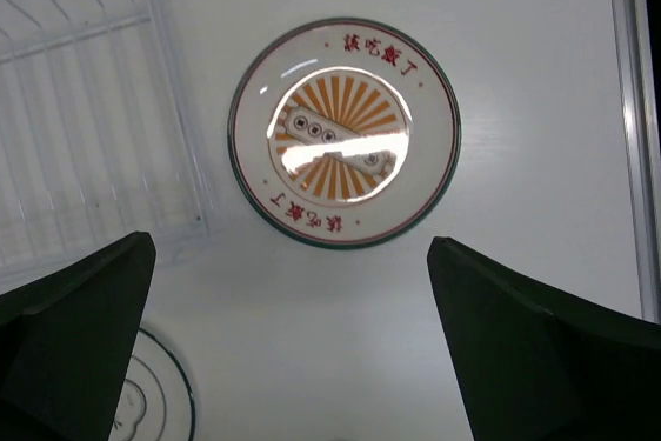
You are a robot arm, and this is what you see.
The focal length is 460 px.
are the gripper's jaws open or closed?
they're open, with a wide gap between them.
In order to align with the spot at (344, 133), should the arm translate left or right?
right
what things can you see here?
there's a decorated plate with chinese writing, part of another round plate, a clear plastic rack or tray, and two dark gripper fingers on a pale surface.
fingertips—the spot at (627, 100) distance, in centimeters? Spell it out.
forty centimetres
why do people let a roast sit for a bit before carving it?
resting lets the juices settle back into the meat so less runs out when you cut it.
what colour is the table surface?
white or light grey
